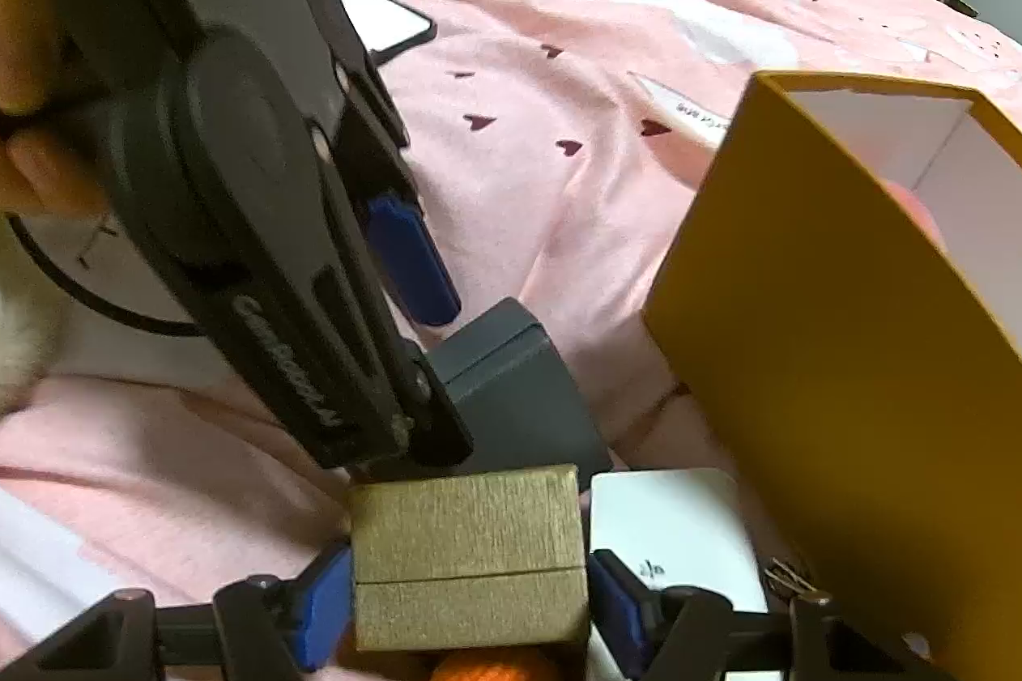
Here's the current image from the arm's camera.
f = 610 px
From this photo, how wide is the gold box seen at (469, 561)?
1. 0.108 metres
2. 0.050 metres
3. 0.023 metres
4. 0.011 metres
2
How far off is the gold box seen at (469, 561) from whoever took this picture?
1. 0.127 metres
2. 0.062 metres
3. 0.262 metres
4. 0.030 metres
1
